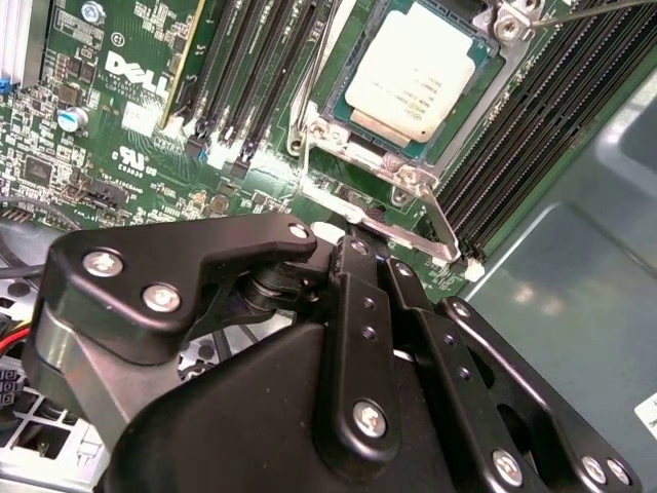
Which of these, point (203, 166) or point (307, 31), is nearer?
point (307, 31)

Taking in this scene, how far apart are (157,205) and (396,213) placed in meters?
0.119

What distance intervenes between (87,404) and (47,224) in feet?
0.567

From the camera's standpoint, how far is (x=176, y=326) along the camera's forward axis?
2.66 inches

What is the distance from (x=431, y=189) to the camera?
0.193 meters

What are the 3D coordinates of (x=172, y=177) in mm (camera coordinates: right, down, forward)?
(-73, -32, 191)

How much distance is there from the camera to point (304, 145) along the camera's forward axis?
0.181 metres

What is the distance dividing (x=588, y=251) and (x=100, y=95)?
8.48 inches

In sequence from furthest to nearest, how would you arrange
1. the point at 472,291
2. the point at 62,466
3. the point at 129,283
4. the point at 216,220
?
the point at 472,291 → the point at 62,466 → the point at 216,220 → the point at 129,283

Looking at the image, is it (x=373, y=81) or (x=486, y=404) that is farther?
(x=373, y=81)

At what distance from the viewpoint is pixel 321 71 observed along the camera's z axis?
0.166 meters

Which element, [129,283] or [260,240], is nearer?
[129,283]

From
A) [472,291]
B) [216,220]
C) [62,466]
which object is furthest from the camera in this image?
[472,291]

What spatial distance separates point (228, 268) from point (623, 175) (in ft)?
0.545

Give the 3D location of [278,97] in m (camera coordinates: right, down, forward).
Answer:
(-0.021, -0.062, 0.172)

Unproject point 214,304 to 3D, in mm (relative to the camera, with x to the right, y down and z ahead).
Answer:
(-27, 15, 98)

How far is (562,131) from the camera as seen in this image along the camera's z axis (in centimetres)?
18.2

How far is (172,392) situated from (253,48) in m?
0.141

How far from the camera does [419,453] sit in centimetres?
7.0

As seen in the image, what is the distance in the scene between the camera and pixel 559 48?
16.5cm

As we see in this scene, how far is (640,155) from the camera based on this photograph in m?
0.167

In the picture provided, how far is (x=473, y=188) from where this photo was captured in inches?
7.69

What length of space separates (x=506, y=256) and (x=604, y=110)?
0.259 feet
